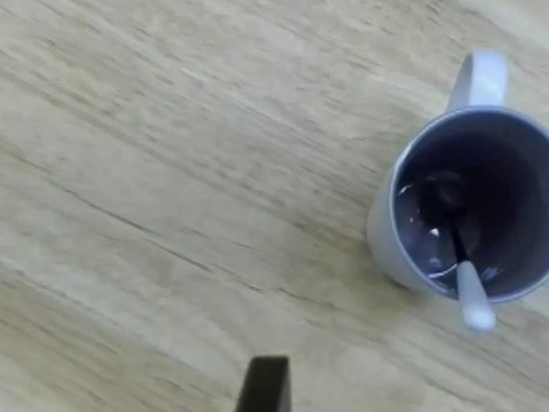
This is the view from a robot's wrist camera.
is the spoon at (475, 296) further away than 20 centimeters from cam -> Yep.
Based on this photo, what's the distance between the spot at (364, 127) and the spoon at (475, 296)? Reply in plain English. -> About 18.1 centimeters apart.
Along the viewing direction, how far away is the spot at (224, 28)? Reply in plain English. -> Somewhere near 48.8 centimeters.
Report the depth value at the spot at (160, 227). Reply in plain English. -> Somewhere near 47.5 centimeters.
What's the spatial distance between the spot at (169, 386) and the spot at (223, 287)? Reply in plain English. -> Straight line: 6.2 centimeters.
